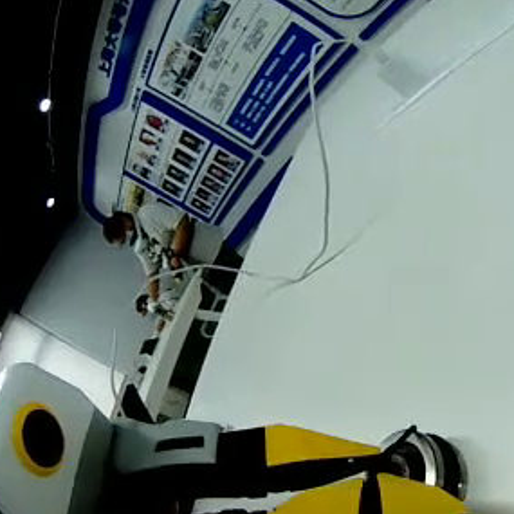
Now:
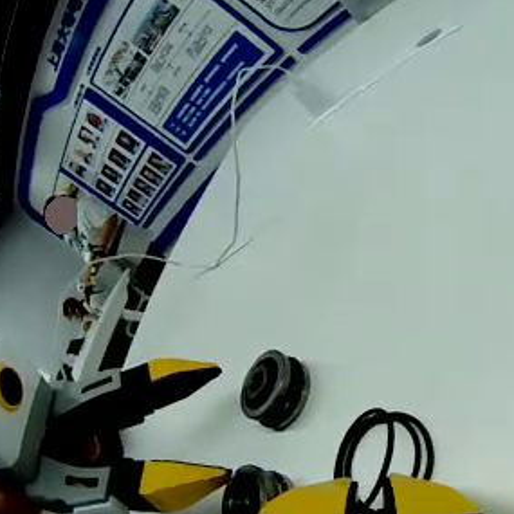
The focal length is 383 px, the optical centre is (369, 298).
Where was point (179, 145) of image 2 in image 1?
[245, 141]
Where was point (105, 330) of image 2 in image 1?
[179, 332]
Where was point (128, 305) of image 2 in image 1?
[203, 305]
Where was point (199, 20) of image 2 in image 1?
[252, 14]
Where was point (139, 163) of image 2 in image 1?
[205, 161]
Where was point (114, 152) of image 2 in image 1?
[178, 152]
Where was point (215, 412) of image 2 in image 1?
hidden
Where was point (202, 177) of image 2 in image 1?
[276, 168]
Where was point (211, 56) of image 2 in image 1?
[270, 49]
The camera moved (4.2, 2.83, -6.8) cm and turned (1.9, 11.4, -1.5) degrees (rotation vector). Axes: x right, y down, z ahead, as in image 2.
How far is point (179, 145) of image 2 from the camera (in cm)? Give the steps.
Match in image 1: (245, 141)
Lens distortion: too large to triangulate
Estimated depth ≈ 245.4 cm
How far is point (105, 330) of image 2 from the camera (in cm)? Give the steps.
Match in image 1: (179, 332)
Lens distortion: too large to triangulate
Estimated depth ≈ 172.8 cm
